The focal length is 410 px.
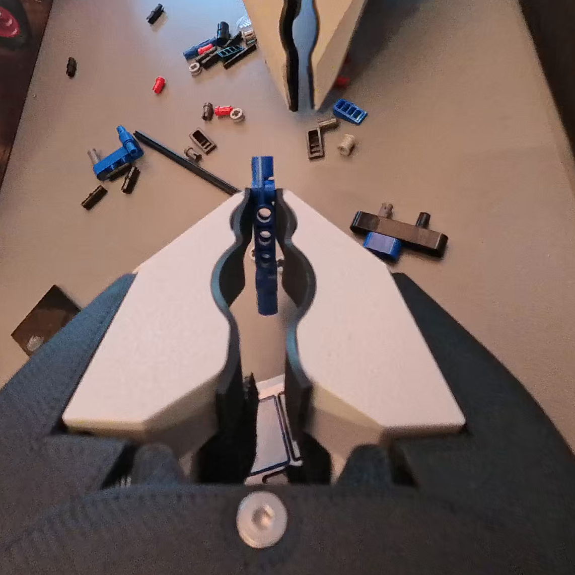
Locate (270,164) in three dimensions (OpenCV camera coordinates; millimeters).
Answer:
(-7, -44, 136)

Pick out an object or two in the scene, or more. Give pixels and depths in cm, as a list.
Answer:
- grey table [463,121]: 18.7 cm

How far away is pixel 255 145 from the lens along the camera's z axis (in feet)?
0.692

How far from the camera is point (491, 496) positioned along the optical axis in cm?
6.1

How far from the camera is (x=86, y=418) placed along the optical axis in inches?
2.59

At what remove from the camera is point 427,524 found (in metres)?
0.054

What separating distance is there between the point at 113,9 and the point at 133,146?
173 millimetres

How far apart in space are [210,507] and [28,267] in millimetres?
217

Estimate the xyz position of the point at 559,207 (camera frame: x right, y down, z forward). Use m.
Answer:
(0.107, -0.034, 0.164)

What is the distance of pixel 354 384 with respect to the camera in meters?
0.073

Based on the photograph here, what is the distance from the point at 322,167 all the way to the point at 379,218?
44 millimetres

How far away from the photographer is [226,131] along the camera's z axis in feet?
0.718

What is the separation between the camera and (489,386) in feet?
0.243

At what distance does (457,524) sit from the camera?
0.054m
